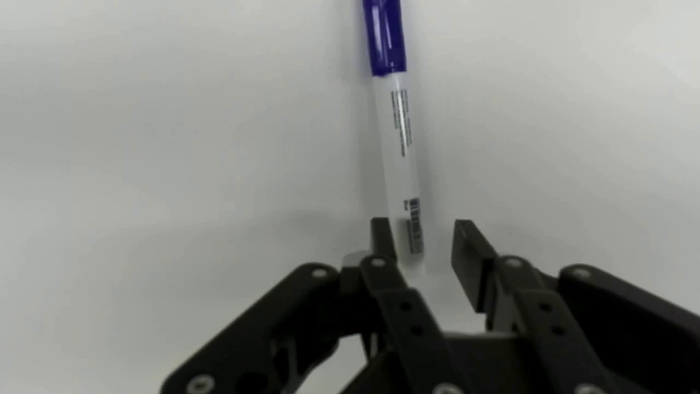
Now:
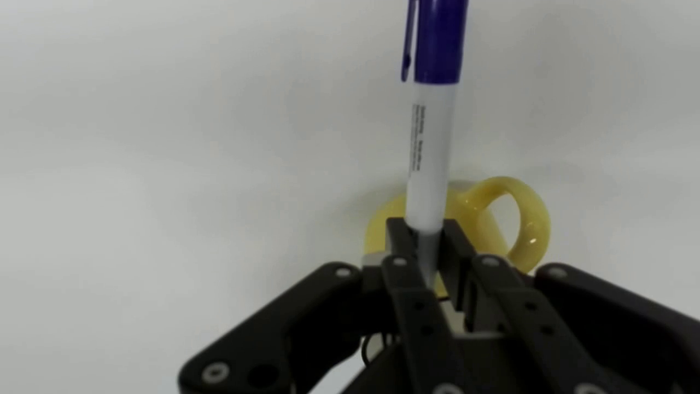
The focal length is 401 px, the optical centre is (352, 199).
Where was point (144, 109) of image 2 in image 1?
out of view
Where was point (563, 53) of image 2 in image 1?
hidden
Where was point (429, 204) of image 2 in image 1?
moved
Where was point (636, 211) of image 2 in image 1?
out of view
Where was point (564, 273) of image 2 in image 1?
on the gripper
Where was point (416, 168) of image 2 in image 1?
moved
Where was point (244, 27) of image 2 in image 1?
[19, 259]
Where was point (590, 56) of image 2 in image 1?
hidden
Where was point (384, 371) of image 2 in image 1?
on the gripper
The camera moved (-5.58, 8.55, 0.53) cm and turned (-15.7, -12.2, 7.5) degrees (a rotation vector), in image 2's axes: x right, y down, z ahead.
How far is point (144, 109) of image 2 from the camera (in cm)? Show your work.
In image 1: out of view, so can't triangulate
Depth by eye ≈ 25.6 cm
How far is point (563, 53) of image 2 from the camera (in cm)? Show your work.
In image 1: hidden, so can't triangulate
Depth by eye ≈ 21.6 cm
